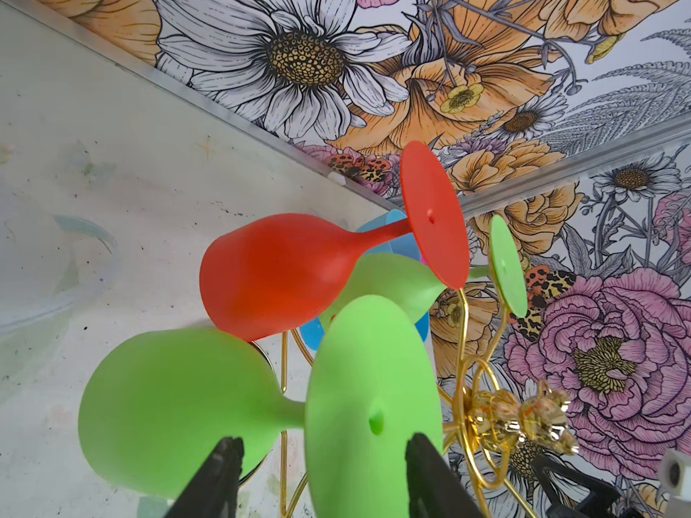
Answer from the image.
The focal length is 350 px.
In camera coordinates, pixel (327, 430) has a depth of 3.6in.
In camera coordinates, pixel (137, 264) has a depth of 13.8in.
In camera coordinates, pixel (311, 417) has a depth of 3.5in.
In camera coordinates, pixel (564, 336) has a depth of 28.9in.
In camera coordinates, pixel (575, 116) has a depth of 24.9in.
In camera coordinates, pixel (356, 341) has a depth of 4.3in.
